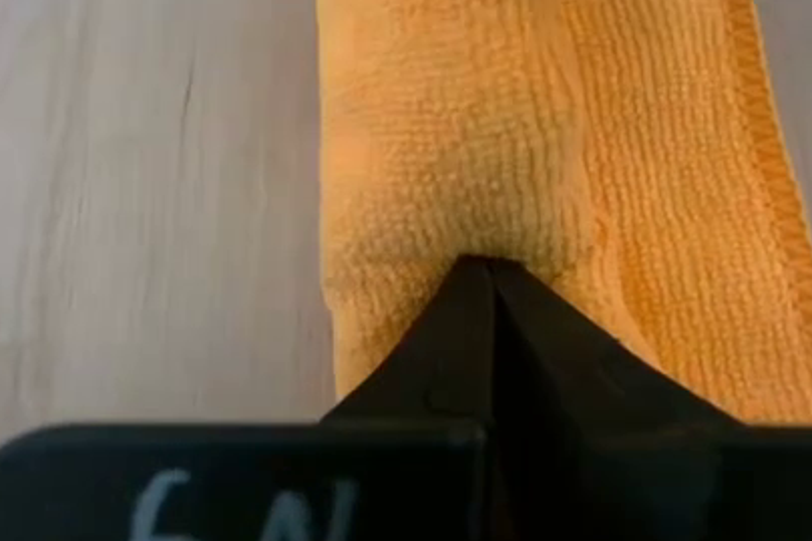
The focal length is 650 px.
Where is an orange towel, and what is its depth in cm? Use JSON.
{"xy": [549, 137], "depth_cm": 9.8}
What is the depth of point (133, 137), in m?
0.123
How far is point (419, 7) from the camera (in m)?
0.102
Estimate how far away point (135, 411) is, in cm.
11.1
